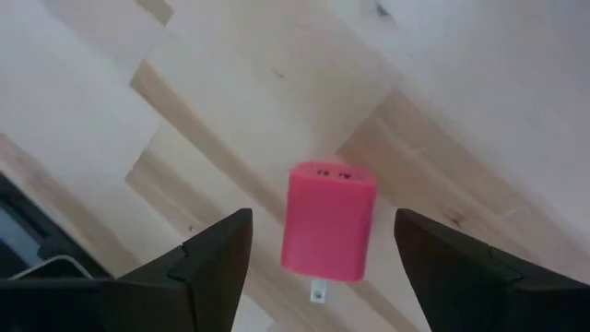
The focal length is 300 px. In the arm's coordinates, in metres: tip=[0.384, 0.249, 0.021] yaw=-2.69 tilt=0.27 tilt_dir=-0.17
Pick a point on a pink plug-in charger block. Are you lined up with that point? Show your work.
Pink plug-in charger block: at (329, 221)
Where the gripper would land: (324, 218)
Error right in the picture ~ 0.002 m
Error up in the picture ~ -0.001 m
Picture right, in the arm's axes = (cos(yaw), sin(yaw)) = (cos(-2.69), sin(-2.69)) = (-0.900, -0.436)
Picture up, in the arm's axes = (-sin(yaw), cos(yaw)) = (0.436, -0.900)
Move = error right * picture right + error up * picture up = 0.002 * (-0.900, -0.436) + (-0.001) * (0.436, -0.900) = (-0.002, 0.000) m
Target = tip + move = (0.384, 0.249) + (-0.002, 0.000) = (0.382, 0.249) m
Distance to move = sqrt((-0.002)**2 + 0.000**2) = 0.002 m
Lined up (within 0.02 m)? 0.002 < 0.02, so yes
